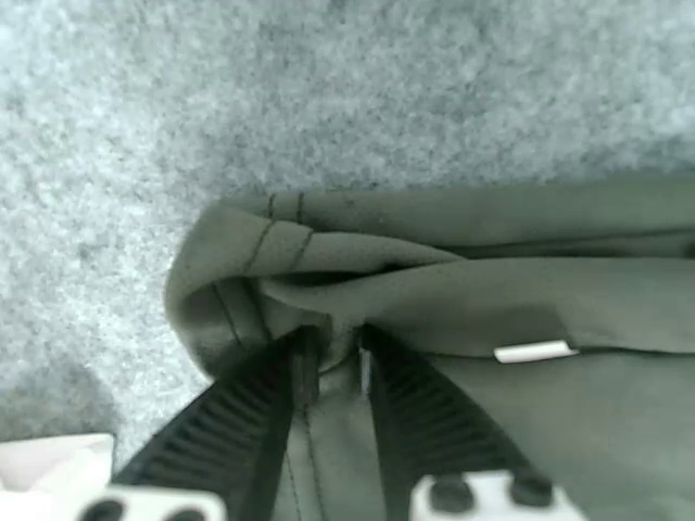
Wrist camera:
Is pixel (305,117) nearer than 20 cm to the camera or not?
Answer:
yes
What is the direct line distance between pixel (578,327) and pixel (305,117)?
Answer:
They're about 8.1 cm apart.
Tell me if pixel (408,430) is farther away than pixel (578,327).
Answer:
no
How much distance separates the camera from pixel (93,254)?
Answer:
Close to 13.0 cm.
